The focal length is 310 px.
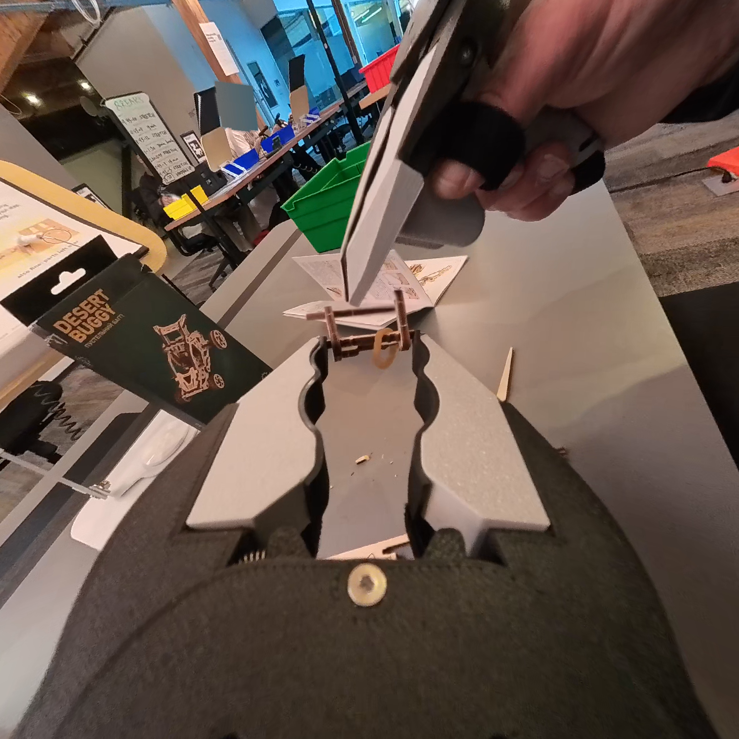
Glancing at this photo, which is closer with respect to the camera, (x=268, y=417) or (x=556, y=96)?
(x=268, y=417)

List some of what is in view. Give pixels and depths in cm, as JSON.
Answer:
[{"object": "small dark wooden sub-assembly", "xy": [368, 340], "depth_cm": 14.4}]

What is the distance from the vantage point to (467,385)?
100 mm

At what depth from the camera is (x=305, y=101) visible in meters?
3.154

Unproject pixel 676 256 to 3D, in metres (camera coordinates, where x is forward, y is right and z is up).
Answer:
(1.070, 1.059, 0.391)

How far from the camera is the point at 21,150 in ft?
14.397

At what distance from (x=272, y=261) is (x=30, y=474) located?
9.211 ft

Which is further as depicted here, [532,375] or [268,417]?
[532,375]

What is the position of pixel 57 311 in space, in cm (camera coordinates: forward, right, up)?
(23.2, -23.3, 4.3)

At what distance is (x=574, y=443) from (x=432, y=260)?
28.5 cm

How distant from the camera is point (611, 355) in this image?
0.212 m

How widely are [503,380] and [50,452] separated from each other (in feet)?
6.900

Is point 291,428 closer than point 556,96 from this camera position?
Yes

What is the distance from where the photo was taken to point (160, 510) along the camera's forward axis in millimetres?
64

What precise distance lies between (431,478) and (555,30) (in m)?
0.163

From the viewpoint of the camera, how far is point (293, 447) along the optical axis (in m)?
0.078

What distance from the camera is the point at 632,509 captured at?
0.154m

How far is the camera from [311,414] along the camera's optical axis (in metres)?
0.102
